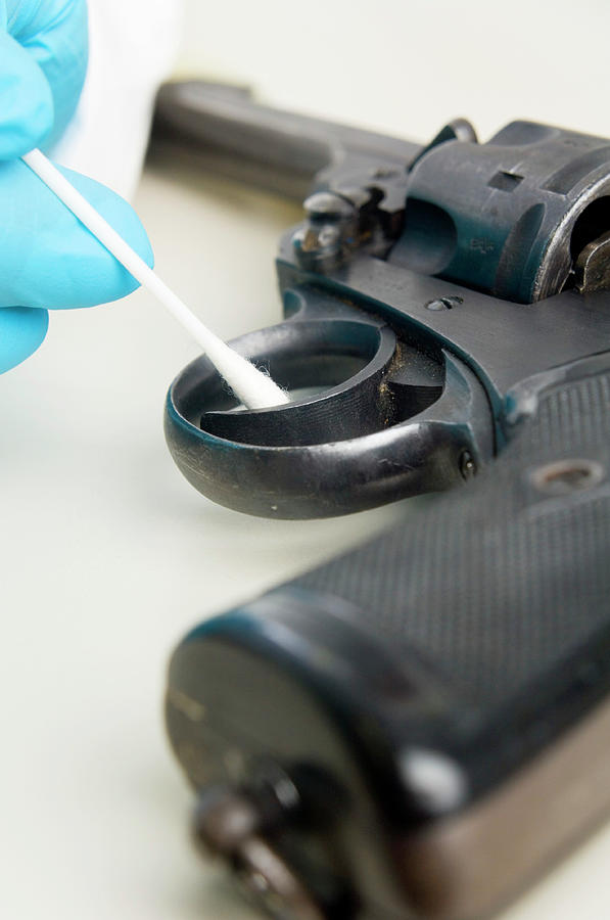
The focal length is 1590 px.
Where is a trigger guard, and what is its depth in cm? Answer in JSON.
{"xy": [330, 427], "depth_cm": 23.2}
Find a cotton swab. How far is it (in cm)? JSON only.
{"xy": [148, 279], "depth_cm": 23.8}
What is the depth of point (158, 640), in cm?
21.7
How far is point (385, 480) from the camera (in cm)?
22.0
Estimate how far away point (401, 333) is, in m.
0.243
